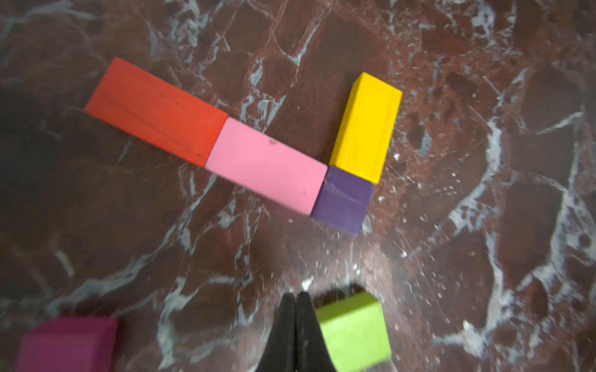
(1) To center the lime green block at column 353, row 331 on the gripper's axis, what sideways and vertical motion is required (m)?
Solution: You'd move 0.031 m to the right and 0.030 m down.
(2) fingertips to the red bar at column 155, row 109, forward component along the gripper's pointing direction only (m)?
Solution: The red bar at column 155, row 109: 0.047 m.
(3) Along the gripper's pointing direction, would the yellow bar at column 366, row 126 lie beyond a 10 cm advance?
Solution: No.
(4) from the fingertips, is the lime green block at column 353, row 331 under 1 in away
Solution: No.
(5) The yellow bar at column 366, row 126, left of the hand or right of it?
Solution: It's right for the yellow bar at column 366, row 126.
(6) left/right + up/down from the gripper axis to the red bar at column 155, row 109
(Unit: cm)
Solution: To center the red bar at column 155, row 109 on the tool axis, the gripper moves 7.1 cm to the left and 7.3 cm up.
